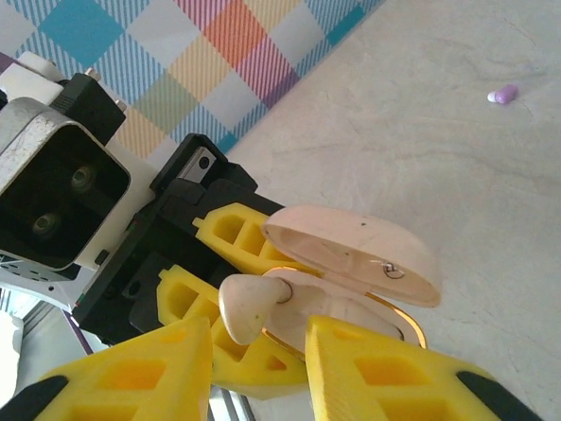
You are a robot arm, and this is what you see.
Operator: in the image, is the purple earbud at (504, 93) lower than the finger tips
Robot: no
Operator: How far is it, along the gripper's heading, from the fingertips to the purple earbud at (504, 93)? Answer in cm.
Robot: approx. 33.4 centimetres
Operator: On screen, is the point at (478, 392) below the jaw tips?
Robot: yes
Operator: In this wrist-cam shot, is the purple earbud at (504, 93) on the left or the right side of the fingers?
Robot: right
